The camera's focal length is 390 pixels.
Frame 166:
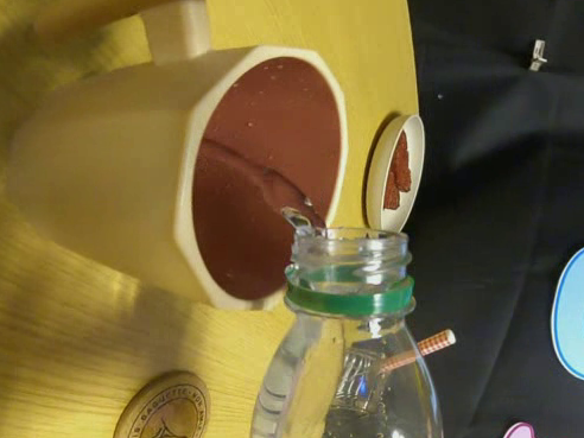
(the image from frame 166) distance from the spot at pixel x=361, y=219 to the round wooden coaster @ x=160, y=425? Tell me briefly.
Estimated: 38.0 centimeters.
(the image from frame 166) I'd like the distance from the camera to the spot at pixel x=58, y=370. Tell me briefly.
Looks like 15.2 centimeters.
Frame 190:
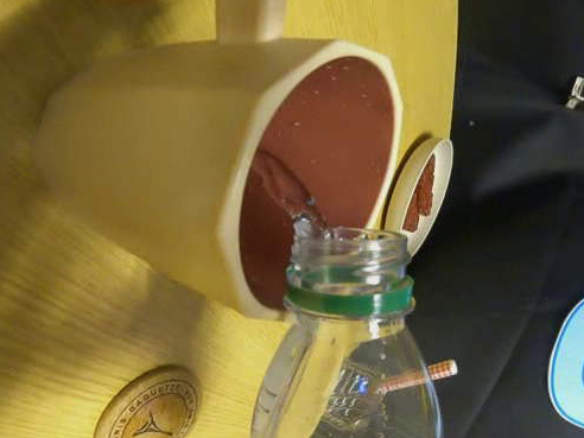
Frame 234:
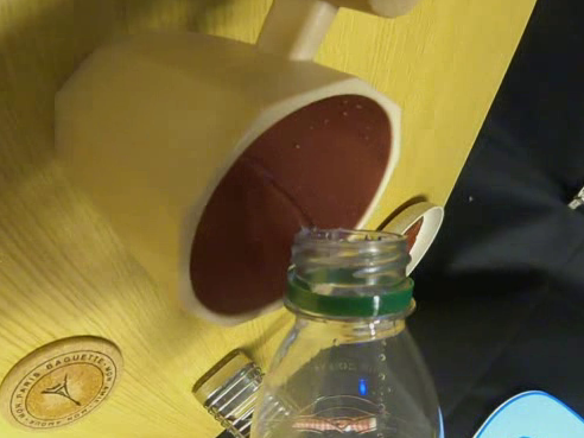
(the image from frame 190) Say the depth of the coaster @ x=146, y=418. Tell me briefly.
20.6 centimeters from the camera.
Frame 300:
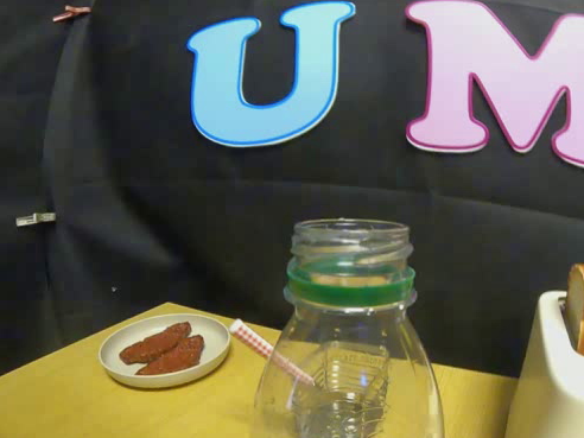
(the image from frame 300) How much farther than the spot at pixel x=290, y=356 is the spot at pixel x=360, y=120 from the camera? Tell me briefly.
The spot at pixel x=360, y=120 is farther by 47.0 centimeters.
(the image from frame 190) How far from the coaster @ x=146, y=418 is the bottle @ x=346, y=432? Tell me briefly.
I get 18.4 centimeters.
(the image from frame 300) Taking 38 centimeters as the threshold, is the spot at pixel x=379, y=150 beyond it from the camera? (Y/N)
Y
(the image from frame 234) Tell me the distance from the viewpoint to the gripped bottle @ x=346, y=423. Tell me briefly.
The gripped bottle @ x=346, y=423 sits about 8.3 centimeters away.
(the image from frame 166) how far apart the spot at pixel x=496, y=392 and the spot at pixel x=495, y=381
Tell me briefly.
Roughly 2.1 centimeters in a straight line.
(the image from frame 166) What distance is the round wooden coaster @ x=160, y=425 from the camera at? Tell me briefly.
Somewhere near 20.6 centimeters.
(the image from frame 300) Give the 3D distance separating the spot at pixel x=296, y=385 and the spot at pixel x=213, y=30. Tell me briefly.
They're about 79.2 centimeters apart.
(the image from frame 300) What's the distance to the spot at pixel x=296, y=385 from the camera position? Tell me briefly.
The depth is 9.0 centimeters.
